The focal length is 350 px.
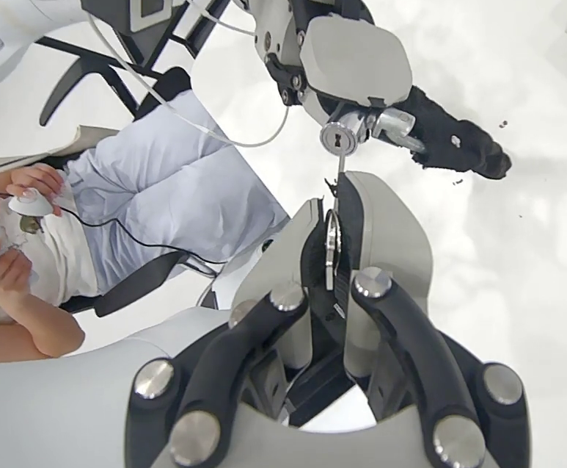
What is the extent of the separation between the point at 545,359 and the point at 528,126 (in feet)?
0.864

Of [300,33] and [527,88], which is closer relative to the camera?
[300,33]

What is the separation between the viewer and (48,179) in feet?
2.658

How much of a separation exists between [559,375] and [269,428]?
0.435 metres

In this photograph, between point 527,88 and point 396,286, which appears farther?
point 527,88

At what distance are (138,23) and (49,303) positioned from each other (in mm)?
759

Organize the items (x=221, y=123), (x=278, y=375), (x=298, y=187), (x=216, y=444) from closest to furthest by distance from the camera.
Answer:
(x=216, y=444), (x=278, y=375), (x=298, y=187), (x=221, y=123)

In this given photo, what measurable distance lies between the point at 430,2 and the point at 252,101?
30.3 cm

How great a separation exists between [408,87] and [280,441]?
0.163m

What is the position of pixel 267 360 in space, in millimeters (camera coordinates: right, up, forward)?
(-3, -27, 79)

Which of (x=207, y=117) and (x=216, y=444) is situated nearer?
(x=216, y=444)

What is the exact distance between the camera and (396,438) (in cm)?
6.0

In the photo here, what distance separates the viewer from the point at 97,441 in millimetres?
343

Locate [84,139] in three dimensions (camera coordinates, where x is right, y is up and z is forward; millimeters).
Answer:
(-534, 256, 1003)

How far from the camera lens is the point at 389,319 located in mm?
73

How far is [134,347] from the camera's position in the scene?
444 mm

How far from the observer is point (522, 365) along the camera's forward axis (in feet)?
1.221

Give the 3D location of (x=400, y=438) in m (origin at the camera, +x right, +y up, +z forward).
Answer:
(0.020, -0.035, 0.059)

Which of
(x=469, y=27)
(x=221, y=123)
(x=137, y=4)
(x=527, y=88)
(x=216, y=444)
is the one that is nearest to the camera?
(x=216, y=444)

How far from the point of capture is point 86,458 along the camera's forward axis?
330 millimetres

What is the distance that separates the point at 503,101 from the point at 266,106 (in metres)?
0.346

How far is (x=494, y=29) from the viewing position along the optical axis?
34.6cm

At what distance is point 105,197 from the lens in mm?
828
